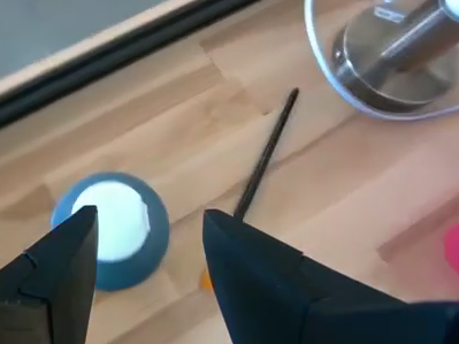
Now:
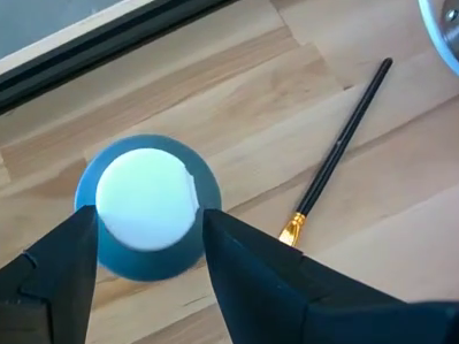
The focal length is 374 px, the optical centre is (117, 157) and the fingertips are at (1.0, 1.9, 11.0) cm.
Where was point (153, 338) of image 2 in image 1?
[117, 342]
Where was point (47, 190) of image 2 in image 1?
[12, 214]
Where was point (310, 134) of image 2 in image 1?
[239, 152]
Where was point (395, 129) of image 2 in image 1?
[308, 144]
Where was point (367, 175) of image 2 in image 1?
[288, 184]
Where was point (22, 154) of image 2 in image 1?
out of view
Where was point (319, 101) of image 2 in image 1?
[244, 125]
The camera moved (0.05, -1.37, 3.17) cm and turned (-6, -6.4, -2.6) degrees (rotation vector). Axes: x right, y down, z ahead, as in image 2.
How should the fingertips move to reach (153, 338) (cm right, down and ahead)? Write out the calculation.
Match in image 1: (117, 342)
Lens distortion: small
Corrected for the turn = (117, 342) rotated by (6, 6.4, 2.6) degrees = (151, 297)
Shift in y = 297 - 338 = -41 px
Pixels from centre = 297 - 157 = 140 px
Depth = (focal length × move down - pixels from centre × move ahead) / shift = (374 × (-1.37) - 140 × 3.17) / (-41) = (-512.38 - 443.8) / (-41) = -956.18 / (-41) = 23.3 cm
Right of the camera = (x - centre x) × depth / focal length = (153 - 117) × 23.3 / 374 = 2.2 cm
Down from the camera = (y - centre y) × depth / focal length = (338 - 157) × 23.3 / 374 = 11.3 cm
From the fingertips = (right, down, depth) - fingertips = (2.2, 11.3, 23.3) - (1.0, 1.9, 11.0) = (1.2, 9.4, 12.3) cm
Between the fingers? no
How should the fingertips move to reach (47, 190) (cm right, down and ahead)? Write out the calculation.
Match in image 1: (12, 214)
Lens distortion: small
Corrected for the turn = (12, 214) rotated by (6, 6.4, 2.6) degrees = (55, 170)
Shift in y = 170 - 190 = -20 px
Pixels from centre = 170 - 157 = 13 px
Depth = (focal length × move down - pixels from centre × move ahead) / shift = (374 × (-1.37) - 13 × 3.17) / (-20) = (-512.38 - 41.21) / (-20) = -553.59 / (-20) = 27.7 cm
Right of the camera = (x - centre x) × depth / focal length = (47 - 117) × 27.7 / 374 = -5.2 cm
Down from the camera = (y - centre y) × depth / focal length = (190 - 157) × 27.7 / 374 = 2.4 cm
From the fingertips = (right, down, depth) - fingertips = (-5.2, 2.4, 27.7) - (1.0, 1.9, 11.0) = (-6.2, 0.5, 16.7) cm
Between the fingers? no
